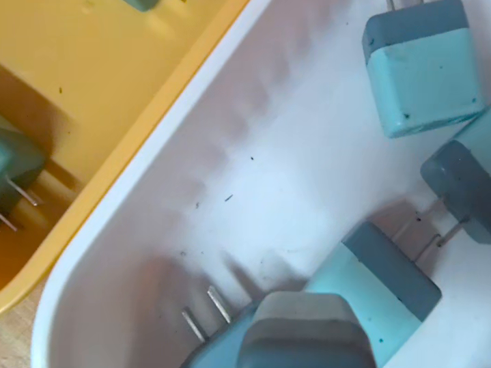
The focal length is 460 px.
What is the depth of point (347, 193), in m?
0.206
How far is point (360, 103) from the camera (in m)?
0.211
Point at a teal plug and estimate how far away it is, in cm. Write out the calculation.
Position in the image: (421, 61)
Edge pixels: (366, 66), (472, 40)
Apparent span = sqrt((472 - 366)^2 + (66 - 40)^2) = 109 px
Real span: about 4.3 cm
Depth = focal length * real span / apparent span = 460 * 4.3 / 109 = 18.1 cm
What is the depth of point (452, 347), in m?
0.198
